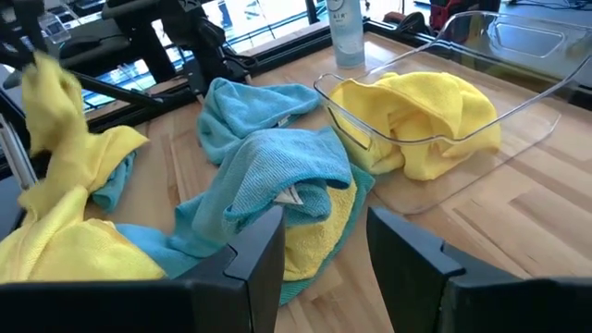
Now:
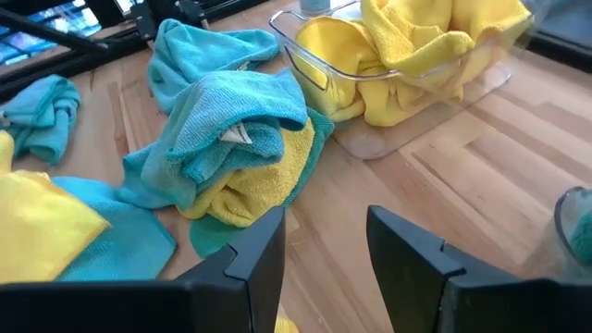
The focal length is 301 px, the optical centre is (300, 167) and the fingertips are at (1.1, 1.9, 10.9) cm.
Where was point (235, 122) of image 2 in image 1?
[288, 185]
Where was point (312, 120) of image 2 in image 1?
[354, 177]
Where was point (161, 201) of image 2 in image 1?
[210, 251]
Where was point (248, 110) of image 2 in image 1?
[300, 173]
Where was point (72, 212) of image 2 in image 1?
[134, 260]
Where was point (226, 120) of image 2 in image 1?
[280, 183]
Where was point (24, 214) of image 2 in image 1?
[96, 261]
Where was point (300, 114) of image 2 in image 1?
[345, 174]
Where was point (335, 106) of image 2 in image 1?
[374, 159]
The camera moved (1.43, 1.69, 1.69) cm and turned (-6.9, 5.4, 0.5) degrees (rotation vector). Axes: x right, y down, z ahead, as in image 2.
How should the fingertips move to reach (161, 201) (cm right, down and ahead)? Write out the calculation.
Same point in image 1: (210, 251)
Lens distortion: small
Without the rotation = (210, 251) rotated by (6.9, -5.4, -0.5) degrees = (182, 216)
Disparity in x = 182 - 161 = 21 px
Pixels from centre = 182 - 300 = -118 px
Depth = (focal length * move right - pixels from centre * move ahead) / disparity = (301 * 1.43 - (-118) * 1.69) / 21 = (430.43 - (-199.42)) / 21 = 629.85 / 21 = 30.0 cm
Right of the camera ~ -14.0 cm
Down from the camera ~ 3.3 cm
Offset = (right, down, depth) - fingertips = (-14.0, 3.3, 30.0) - (1.1, 1.9, 10.9) = (-15.1, 1.4, 19.1) cm
Between the fingers? no
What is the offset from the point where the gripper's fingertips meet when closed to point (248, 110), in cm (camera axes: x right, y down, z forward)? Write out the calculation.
Same point in image 1: (300, 173)
Lens distortion: small
Without the rotation = (300, 173) rotated by (6.9, -5.4, -0.5) degrees = (271, 137)
Disparity in y = 137 - 110 = 27 px
Pixels from centre = 137 - 167 = -30 px
Depth = (focal length * move down - pixels from centre * move ahead) / disparity = (301 * 1.69 - (-30) * 1.69) / 27 = (508.69 - (-50.7)) / 27 = 559.39 / 27 = 20.7 cm
Right of the camera = (x - centre x) * depth / focal length = (248 - 300) * 20.7 / 301 = -3.6 cm
Down from the camera = (y - centre y) * depth / focal length = (110 - 167) * 20.7 / 301 = -3.9 cm
Offset = (right, down, depth) - fingertips = (-3.6, -3.9, 20.7) - (1.1, 1.9, 10.9) = (-4.7, -5.8, 9.8) cm
Between the fingers? no
